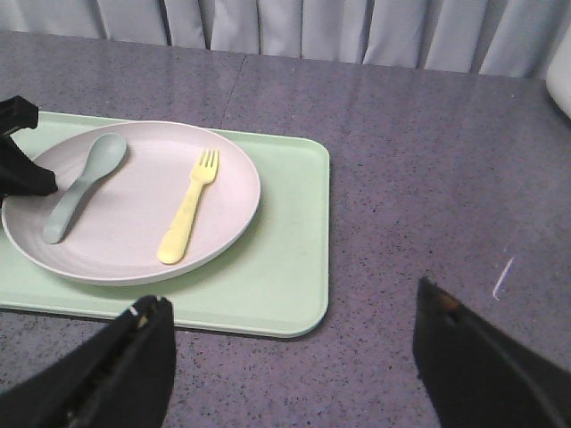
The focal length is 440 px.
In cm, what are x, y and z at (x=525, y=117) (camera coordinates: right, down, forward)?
(33.5, -11.9, 61.2)

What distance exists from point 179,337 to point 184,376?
3.1 centimetres

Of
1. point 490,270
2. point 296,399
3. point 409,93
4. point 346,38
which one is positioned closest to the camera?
point 296,399

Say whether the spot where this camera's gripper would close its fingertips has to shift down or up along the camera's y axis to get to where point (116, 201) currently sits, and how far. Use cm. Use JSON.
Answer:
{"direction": "up", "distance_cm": 3.4}

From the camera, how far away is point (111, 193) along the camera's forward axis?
17.47 inches

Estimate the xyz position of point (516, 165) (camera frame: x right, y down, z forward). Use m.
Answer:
(0.276, -0.045, 0.524)

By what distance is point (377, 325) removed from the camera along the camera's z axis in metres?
0.35

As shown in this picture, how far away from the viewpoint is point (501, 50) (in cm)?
67.8

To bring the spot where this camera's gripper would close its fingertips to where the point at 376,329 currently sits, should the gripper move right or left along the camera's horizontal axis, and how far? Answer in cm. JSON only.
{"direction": "right", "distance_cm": 7.0}

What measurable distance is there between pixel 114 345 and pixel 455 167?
493 mm

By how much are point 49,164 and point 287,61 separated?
0.40m

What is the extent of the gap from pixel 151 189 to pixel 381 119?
315 mm

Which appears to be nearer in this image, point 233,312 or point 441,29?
point 233,312

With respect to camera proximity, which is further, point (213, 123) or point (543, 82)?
point (543, 82)

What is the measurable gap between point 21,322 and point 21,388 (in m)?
0.31

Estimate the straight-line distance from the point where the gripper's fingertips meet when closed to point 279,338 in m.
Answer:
0.23

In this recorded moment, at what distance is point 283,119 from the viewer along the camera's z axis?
57.5 cm

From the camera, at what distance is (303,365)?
0.32m

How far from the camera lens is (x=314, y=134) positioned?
1.809ft

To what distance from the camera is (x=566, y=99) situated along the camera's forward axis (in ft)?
1.91

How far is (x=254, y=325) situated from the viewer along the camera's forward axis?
339mm

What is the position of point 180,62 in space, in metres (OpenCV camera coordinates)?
(-0.157, -0.216, 0.677)

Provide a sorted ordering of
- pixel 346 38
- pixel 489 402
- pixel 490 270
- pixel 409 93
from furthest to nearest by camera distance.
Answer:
1. pixel 346 38
2. pixel 409 93
3. pixel 490 270
4. pixel 489 402

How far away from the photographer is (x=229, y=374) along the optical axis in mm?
313

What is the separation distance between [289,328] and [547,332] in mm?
206

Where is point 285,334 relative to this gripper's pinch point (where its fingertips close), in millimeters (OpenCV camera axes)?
(-1, 66, 213)

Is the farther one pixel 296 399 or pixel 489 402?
pixel 296 399
